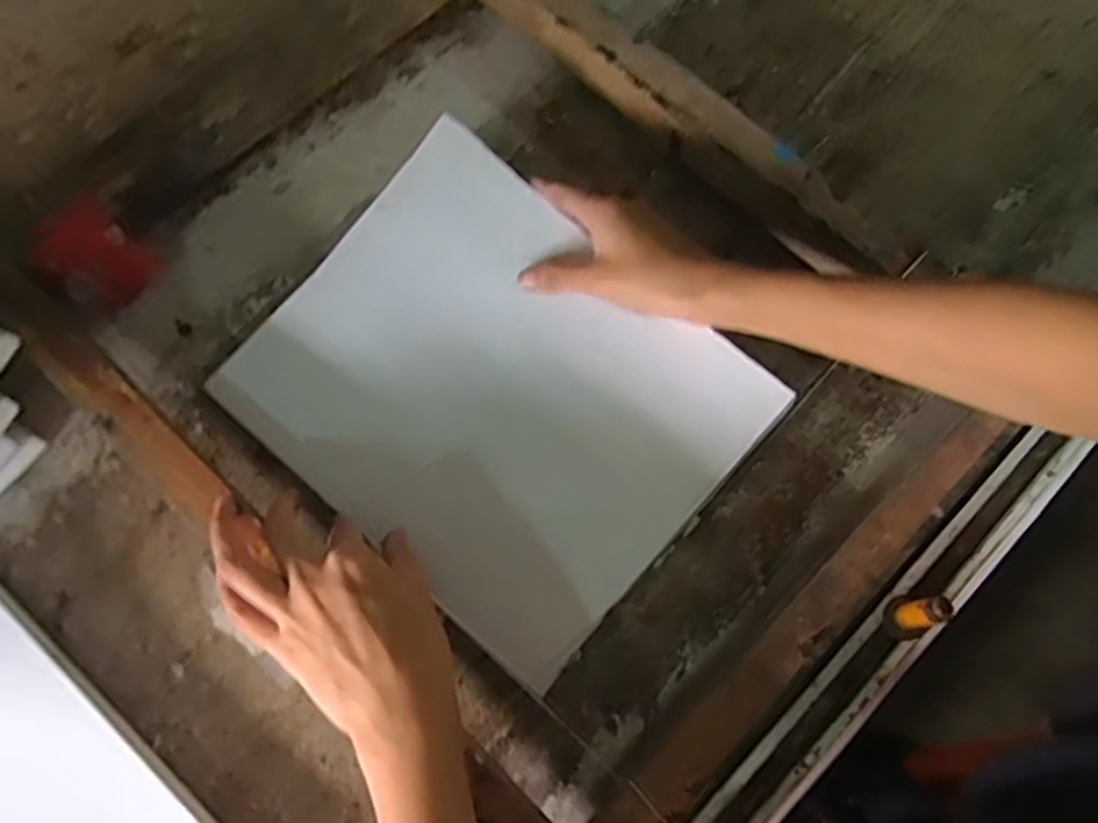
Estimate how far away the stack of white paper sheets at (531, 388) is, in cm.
44.8
